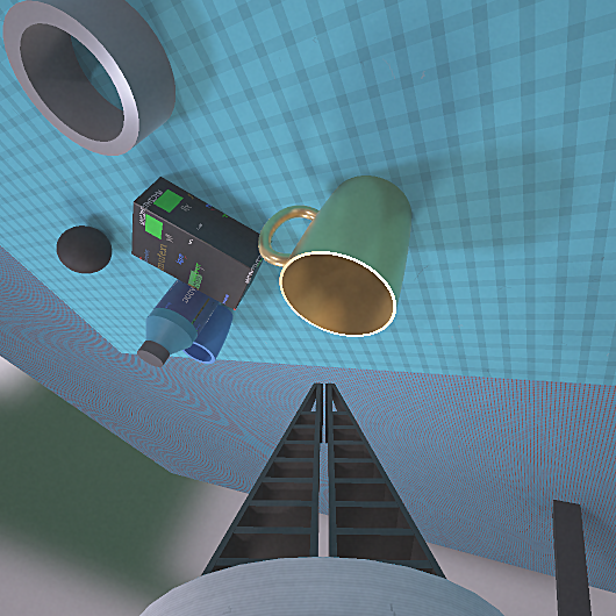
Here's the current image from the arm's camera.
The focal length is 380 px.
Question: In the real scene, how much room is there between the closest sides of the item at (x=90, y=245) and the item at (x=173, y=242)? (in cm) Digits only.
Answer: 6.8

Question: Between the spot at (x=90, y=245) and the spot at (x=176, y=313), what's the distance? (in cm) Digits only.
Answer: 13.3

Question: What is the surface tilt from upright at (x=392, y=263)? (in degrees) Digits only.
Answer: 1

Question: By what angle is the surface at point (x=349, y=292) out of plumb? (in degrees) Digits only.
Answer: 3

